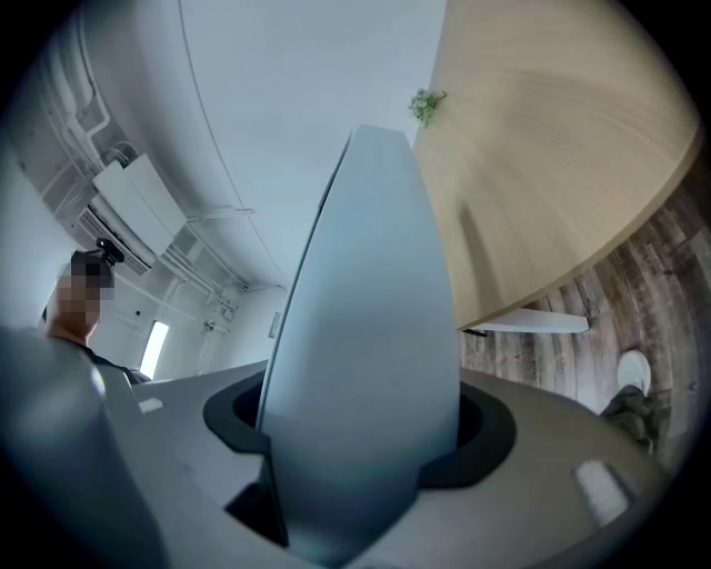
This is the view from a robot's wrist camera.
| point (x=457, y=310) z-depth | 11 in. |
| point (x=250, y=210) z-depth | 57 in. |
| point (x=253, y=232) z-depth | 70 in. |
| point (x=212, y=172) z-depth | 42 in. |
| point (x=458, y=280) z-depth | 12 in. |
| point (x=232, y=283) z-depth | 107 in. |
